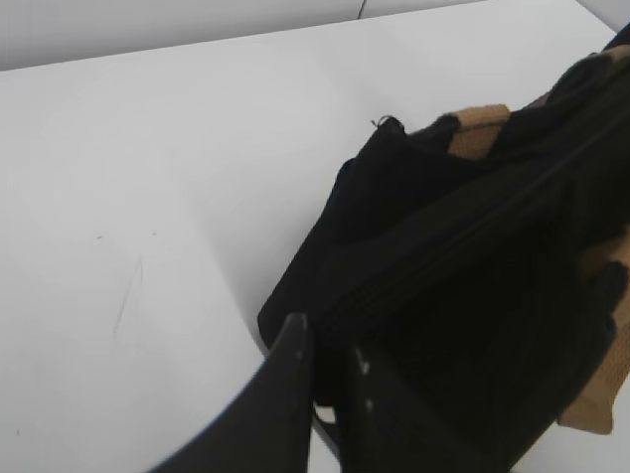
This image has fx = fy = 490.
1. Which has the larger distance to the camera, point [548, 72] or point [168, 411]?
point [548, 72]
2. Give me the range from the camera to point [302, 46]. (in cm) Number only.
48.6
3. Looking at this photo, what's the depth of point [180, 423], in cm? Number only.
27.4
